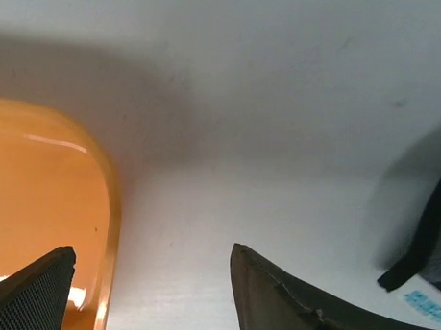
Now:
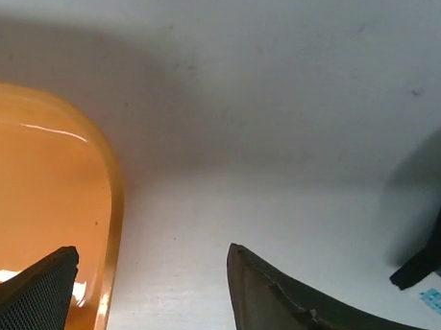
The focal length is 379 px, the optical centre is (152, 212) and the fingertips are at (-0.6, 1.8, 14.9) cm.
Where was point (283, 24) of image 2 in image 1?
[272, 40]
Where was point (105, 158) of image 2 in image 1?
[103, 168]
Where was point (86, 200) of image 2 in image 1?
[86, 207]
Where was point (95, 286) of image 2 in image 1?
[94, 291]
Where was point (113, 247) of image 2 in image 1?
[111, 253]
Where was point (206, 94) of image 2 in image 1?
[200, 106]
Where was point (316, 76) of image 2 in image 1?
[304, 88]
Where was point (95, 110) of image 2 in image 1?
[94, 123]
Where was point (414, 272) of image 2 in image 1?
[399, 275]
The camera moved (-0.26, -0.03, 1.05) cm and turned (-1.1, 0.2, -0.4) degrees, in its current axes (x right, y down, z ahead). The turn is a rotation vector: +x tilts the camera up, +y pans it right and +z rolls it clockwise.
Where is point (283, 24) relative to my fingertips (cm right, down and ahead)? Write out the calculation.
In image 1: (272, 40)
Lens distortion: small, but the parallax is too slight for a reliable depth
Depth by eye ≈ 20.5 cm
Right of the camera ≈ 7.2 cm
Down from the camera ≈ -10.3 cm
From the fingertips = (right, down, depth) - fingertips = (7.2, -10.3, 20.5) - (-0.6, 1.8, 14.9) = (7.8, -12.1, 5.6) cm
Between the fingers? no
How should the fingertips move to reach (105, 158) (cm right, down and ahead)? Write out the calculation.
In image 1: (103, 168)
Lens distortion: small
Corrected for the turn = (103, 168) rotated by (1.1, -0.2, 0.4) degrees = (102, 160)
Parallax in x = 102 - 105 = -3 px, too small to triangulate
Depth by eye ≈ 21.9 cm
Right of the camera = (x - centre x) · depth / focal length = (105 - 152) · 21.9 / 379 = -2.7 cm
Down from the camera = (y - centre y) · depth / focal length = (158 - 212) · 21.9 / 379 = -3.1 cm
From the fingertips = (right, down, depth) - fingertips = (-2.7, -3.1, 21.9) - (-0.6, 1.8, 14.9) = (-2.1, -4.9, 7.0) cm
Between the fingers? no
